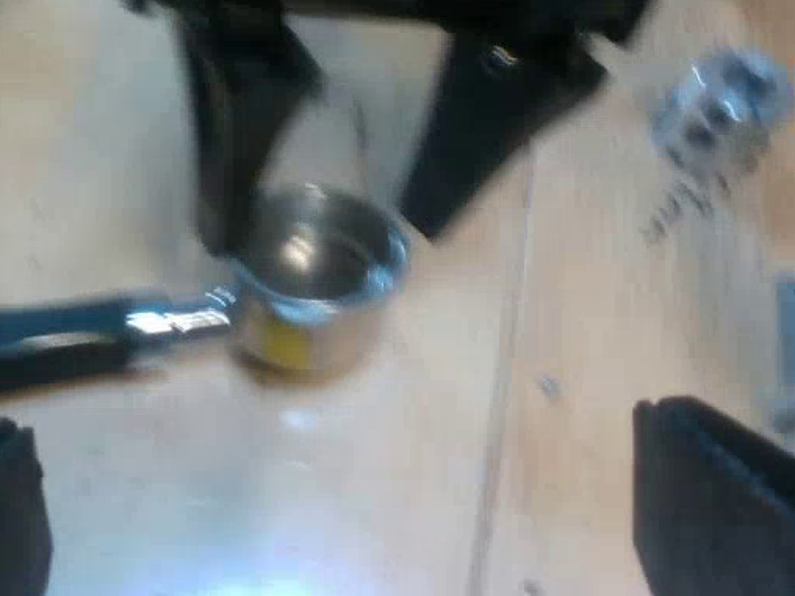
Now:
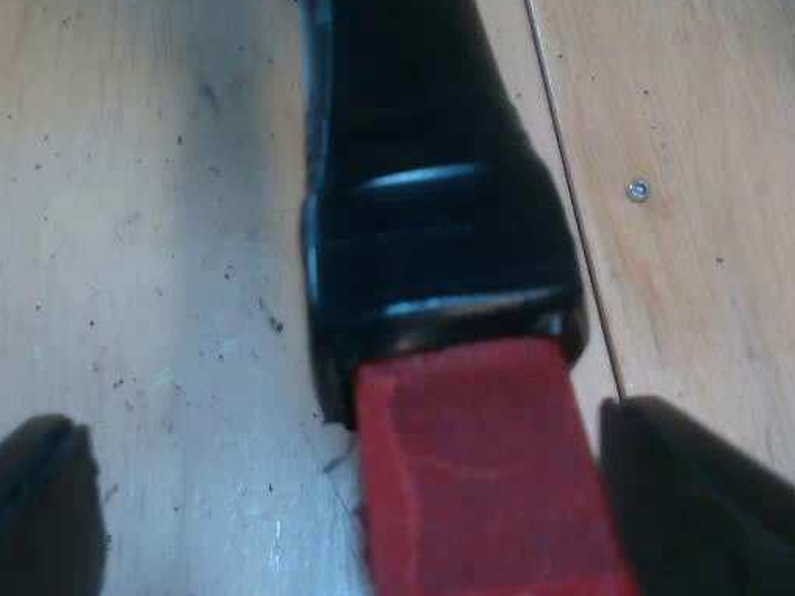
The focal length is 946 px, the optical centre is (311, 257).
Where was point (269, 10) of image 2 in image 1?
[341, 162]
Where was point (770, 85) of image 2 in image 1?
[669, 351]
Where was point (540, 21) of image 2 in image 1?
[526, 244]
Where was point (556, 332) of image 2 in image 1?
moved
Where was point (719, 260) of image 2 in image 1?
[588, 455]
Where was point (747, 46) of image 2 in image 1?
[663, 318]
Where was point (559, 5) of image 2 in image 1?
[543, 239]
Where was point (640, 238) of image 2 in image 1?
[539, 419]
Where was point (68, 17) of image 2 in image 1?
hidden
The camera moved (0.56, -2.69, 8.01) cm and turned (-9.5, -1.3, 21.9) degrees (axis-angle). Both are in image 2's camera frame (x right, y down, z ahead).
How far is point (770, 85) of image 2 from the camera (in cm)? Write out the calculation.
Same point in image 1: (669, 351)
Lens distortion: small
With the camera's turn undone = (669, 351) rotated by (9.5, 1.3, -21.9) degrees = (676, 51)
Shift in x = 676 - 770 = -94 px
Pixels from centre = 676 - 311 = 365 px
Depth = (focal length · move right - pixels from centre · move ahead) / shift = (946 · 0.56 - 365 · 8.01) / (-94) = (529.76 - 2923.65) / (-94) = -2393.89 / (-94) = 25.5 cm
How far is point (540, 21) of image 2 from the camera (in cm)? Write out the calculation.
Same point in image 1: (526, 244)
Lens distortion: small
With the camera's turn undone = (526, 244) rotated by (9.5, 1.3, -21.9) degrees = (502, 2)
Shift in x = 502 - 540 = -38 px
Pixels from centre = 502 - 311 = 191 px
Depth = (focal length · move right - pixels from centre · move ahead) / shift = (946 · 0.56 - 191 · 8.01) / (-38) = (529.76 - 1529.91) / (-38) = -1000.15 / (-38) = 26.3 cm
